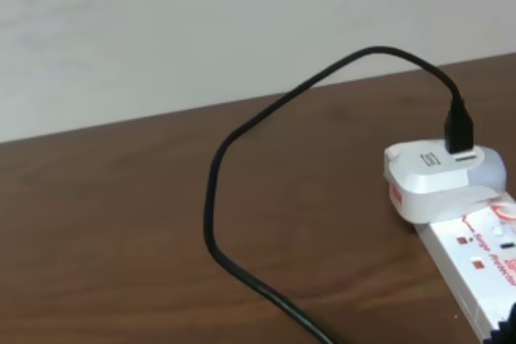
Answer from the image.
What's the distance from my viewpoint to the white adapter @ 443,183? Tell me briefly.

I'd estimate 32.5 cm.

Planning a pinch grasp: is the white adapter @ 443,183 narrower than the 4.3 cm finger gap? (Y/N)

N

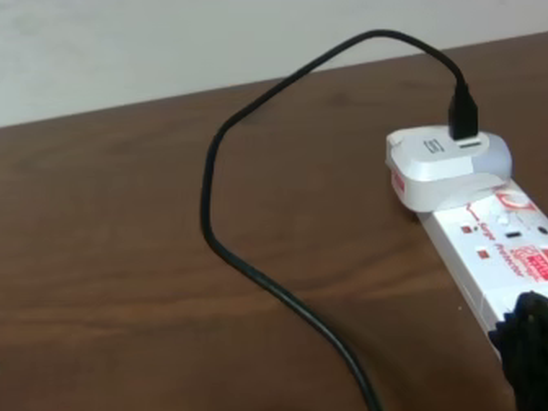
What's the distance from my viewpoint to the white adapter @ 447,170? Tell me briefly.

I'd estimate 32.5 cm.

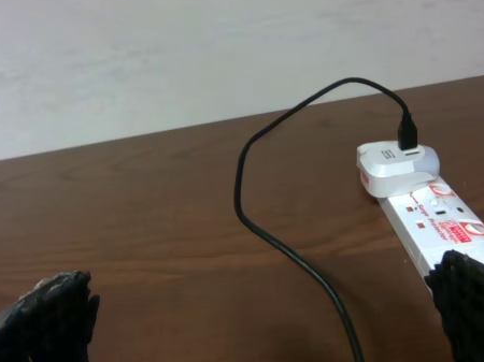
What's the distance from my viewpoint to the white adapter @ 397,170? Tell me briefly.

I'd estimate 32.5 cm.

